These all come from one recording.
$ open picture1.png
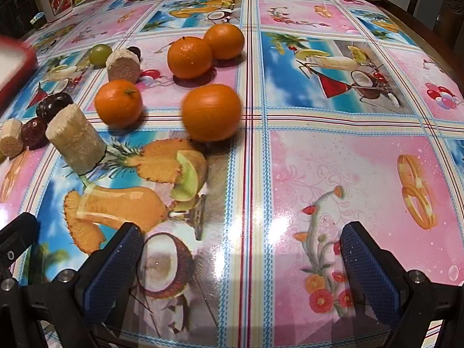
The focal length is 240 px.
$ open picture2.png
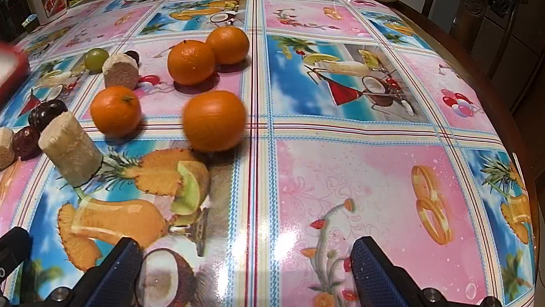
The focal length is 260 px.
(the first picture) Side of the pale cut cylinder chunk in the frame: left.
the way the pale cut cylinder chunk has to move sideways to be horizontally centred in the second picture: right.
